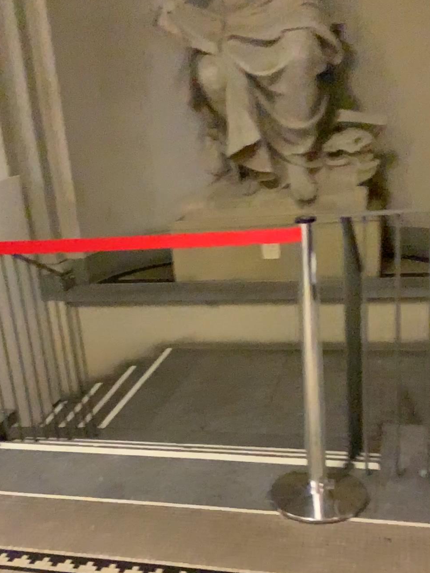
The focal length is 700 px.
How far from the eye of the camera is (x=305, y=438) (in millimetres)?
2476

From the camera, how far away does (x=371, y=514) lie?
2.37 meters

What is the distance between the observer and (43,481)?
2800 millimetres

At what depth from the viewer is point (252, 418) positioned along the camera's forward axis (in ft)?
14.0

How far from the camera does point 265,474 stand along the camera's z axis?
2.73m

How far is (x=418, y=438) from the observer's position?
9.02 feet

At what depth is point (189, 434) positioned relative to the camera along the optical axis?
408 cm

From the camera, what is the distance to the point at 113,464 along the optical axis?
2844 millimetres

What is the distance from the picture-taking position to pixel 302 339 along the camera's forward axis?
2.40 m
